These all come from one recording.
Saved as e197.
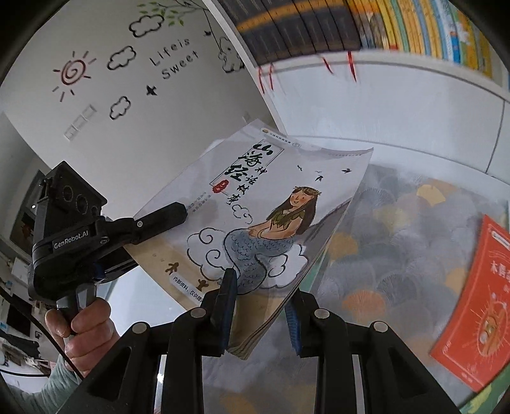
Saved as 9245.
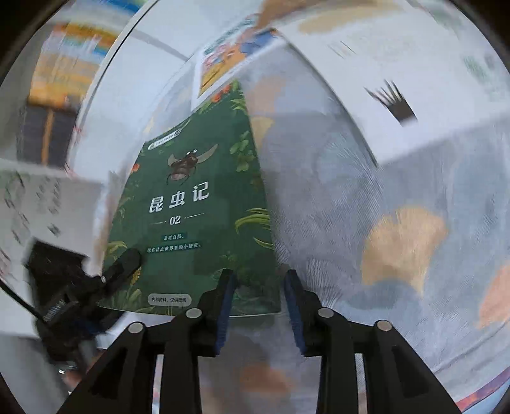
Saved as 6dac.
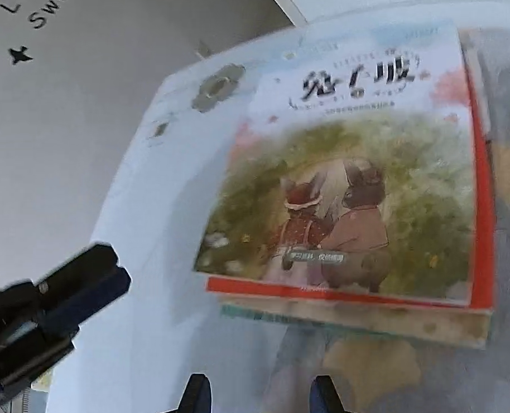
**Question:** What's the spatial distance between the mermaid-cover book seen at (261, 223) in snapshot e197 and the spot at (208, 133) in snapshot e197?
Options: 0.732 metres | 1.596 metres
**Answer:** 1.596 metres

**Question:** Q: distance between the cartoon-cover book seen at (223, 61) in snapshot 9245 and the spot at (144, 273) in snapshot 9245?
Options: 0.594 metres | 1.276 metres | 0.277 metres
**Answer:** 0.277 metres

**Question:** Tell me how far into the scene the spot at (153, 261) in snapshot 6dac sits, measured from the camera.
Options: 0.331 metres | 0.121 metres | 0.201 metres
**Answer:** 0.331 metres

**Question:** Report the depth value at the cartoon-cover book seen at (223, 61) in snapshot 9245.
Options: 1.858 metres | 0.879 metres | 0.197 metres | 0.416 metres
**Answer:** 0.197 metres

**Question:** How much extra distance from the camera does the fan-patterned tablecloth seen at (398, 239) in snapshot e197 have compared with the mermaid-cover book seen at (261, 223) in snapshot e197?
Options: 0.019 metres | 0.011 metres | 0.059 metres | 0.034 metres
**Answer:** 0.059 metres

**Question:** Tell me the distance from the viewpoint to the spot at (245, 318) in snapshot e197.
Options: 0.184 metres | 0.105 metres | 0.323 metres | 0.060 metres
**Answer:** 0.105 metres

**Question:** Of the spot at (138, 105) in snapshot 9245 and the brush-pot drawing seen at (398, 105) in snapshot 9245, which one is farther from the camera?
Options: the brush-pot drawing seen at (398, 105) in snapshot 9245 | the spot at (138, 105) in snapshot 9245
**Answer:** the spot at (138, 105) in snapshot 9245

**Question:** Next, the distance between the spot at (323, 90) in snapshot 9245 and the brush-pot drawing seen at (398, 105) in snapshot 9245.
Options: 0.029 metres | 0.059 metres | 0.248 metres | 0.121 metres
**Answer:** 0.059 metres

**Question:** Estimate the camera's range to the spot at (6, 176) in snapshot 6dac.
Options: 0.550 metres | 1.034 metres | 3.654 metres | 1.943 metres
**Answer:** 1.034 metres

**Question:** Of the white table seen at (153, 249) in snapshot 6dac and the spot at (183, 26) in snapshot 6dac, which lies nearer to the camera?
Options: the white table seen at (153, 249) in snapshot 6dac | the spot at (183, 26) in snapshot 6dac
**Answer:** the white table seen at (153, 249) in snapshot 6dac

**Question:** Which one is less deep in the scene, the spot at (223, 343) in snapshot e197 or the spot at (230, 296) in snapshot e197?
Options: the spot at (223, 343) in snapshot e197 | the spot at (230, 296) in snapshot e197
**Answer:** the spot at (223, 343) in snapshot e197

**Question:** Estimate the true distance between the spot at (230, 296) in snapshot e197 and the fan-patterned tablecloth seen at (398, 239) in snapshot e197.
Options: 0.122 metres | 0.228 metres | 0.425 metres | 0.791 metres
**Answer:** 0.228 metres

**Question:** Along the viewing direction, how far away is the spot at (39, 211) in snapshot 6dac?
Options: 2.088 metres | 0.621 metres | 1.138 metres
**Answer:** 1.138 metres

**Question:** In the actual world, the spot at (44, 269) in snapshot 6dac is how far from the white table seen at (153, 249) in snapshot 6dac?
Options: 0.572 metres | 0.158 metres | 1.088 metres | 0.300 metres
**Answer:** 1.088 metres

